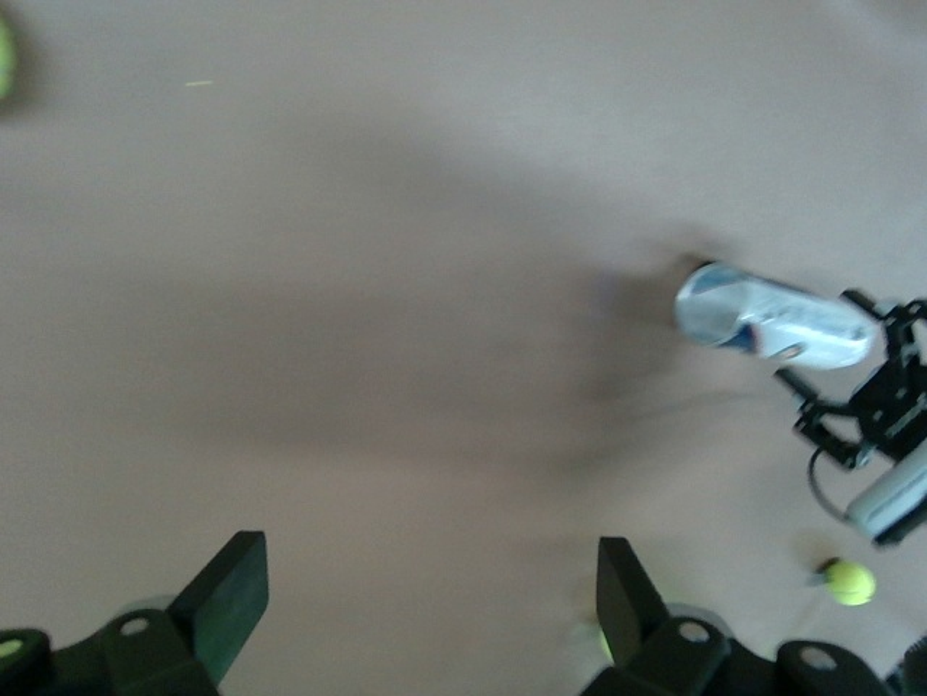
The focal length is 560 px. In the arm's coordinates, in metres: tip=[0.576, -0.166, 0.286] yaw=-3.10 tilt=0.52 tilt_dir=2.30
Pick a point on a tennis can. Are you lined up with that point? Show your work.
Tennis can: pixel (777, 322)
Where the gripper would land: (315, 267)
Offset right in the picture ≈ 0.369 m
Offset up in the picture ≈ -0.070 m
Picture right, in the arm's axes = (cos(yaw), sin(yaw)) = (cos(-3.10), sin(-3.10)) = (-0.999, -0.042)
Picture up, in the arm's axes = (-sin(yaw), cos(yaw)) = (0.042, -0.999)
Move = offset right × picture right + offset up × picture up = 0.369 × (-0.999, -0.042) + (-0.070) × (0.042, -0.999) = (-0.372, 0.054) m
Target = tip + move = (0.576, -0.166) + (-0.372, 0.054) = (0.204, -0.112) m
Distance to move = √((-0.372)² + 0.054²) = 0.376 m
Lined up (within 0.02 m)? 0.376 ≥ 0.02, so no
